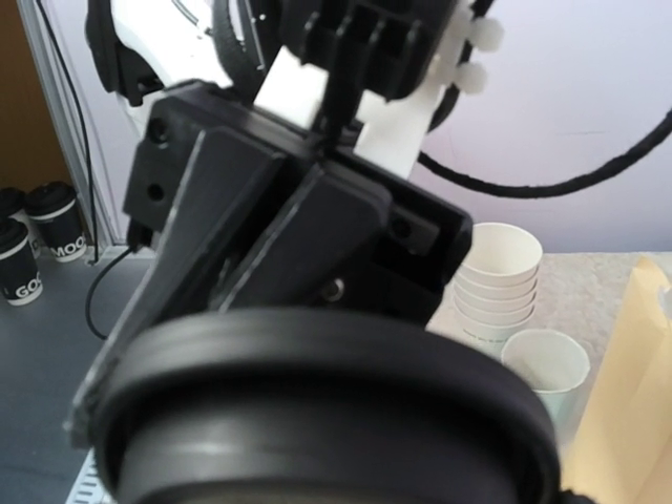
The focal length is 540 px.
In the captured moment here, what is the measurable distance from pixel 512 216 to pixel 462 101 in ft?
0.68

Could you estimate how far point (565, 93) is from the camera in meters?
0.69

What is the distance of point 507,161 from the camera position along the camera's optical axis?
756 mm

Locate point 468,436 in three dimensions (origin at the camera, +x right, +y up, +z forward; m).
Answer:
(0.019, -0.025, 0.069)

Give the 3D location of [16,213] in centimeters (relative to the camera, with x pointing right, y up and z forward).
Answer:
(-51.6, 6.4, 80.2)

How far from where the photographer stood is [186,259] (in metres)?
0.11

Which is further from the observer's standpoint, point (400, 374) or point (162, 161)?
point (162, 161)

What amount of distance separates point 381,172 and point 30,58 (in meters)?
0.82

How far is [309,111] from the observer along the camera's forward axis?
155mm

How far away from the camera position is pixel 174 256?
107mm

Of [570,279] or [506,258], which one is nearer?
[506,258]

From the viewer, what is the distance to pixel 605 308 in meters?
0.67

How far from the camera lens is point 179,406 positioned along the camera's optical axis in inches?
2.74

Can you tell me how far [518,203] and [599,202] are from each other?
0.13 meters

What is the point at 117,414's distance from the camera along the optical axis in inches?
2.94

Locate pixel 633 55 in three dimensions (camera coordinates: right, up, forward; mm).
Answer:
(413, 269, 648)

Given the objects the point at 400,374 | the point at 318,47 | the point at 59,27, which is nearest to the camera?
the point at 400,374

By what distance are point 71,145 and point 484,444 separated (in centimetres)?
90.6

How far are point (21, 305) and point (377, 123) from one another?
0.82 metres

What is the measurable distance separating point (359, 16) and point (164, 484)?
97 mm

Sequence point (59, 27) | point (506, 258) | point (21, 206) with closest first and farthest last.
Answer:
1. point (506, 258)
2. point (59, 27)
3. point (21, 206)

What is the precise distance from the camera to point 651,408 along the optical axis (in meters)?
0.29

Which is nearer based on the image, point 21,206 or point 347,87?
point 347,87
